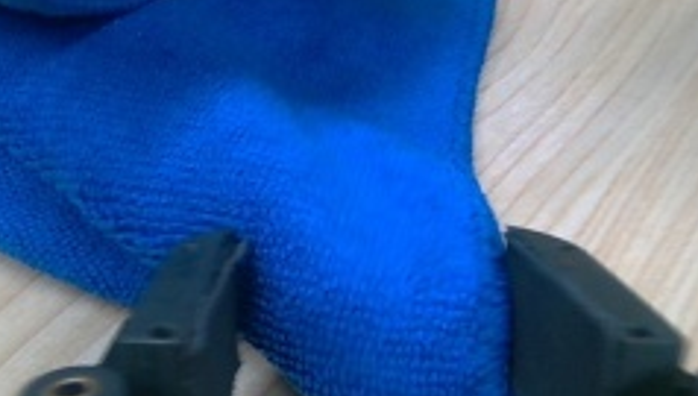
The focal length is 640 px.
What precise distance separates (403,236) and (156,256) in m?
0.04

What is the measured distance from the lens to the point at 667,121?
163mm

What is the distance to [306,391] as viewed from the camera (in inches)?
3.49

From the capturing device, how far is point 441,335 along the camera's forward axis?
8.1 cm

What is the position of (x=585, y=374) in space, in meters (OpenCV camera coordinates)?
(0.027, 0.020, 0.073)

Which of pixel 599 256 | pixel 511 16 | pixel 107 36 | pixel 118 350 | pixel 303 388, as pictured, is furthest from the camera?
pixel 511 16

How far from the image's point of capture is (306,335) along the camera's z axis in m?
0.09

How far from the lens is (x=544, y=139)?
159 millimetres

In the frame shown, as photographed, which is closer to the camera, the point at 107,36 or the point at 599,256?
the point at 107,36

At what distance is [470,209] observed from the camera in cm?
9.6

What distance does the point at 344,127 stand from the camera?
114 mm

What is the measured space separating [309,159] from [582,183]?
0.266ft

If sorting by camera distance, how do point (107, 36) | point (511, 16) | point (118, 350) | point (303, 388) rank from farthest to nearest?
point (511, 16) > point (107, 36) > point (303, 388) > point (118, 350)

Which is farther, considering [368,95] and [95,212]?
[368,95]

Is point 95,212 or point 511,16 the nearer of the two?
point 95,212

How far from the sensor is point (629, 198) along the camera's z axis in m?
0.15

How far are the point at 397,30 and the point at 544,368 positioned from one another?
0.356 ft

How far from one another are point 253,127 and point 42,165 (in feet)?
0.11

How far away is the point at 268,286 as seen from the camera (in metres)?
0.09

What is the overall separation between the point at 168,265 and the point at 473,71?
10.5 cm

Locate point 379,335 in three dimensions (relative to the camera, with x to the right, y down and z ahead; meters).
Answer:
(0.004, 0.018, 0.081)

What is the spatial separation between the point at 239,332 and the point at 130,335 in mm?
29

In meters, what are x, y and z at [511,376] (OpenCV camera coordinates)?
(0.022, 0.025, 0.088)
